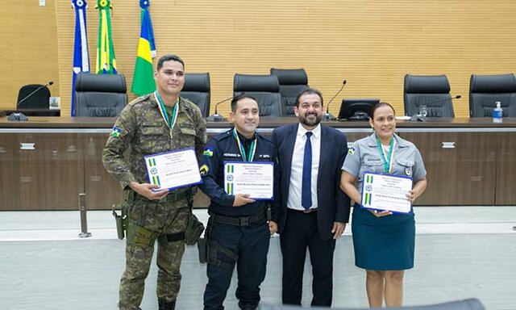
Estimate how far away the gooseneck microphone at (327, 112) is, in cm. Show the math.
Edge pixels: (343, 80), (332, 120)
Real size across the line of sight ≈ 39.5 cm
Apparent size = √((343 - 332)² + (120 - 80)²) = 41 px
Focal length ≈ 480 px
Distance = focal length × real size / apparent size = 480 × 39.5 / 41 = 462.4 cm
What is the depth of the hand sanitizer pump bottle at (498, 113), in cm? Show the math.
Edge pixels: (497, 101), (497, 122)
Real size across the line of sight ≈ 20.8 cm
Apparent size = 122 - 101 = 21 px
Distance = focal length × real size / apparent size = 480 × 20.8 / 21 = 475.4 cm
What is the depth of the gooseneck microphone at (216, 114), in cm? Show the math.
Edge pixels: (230, 97), (221, 121)
Real size across the line of sight ≈ 23.2 cm
Apparent size = √((230 - 221)² + (121 - 97)²) = 26 px
Distance = focal length × real size / apparent size = 480 × 23.2 / 26 = 428.3 cm
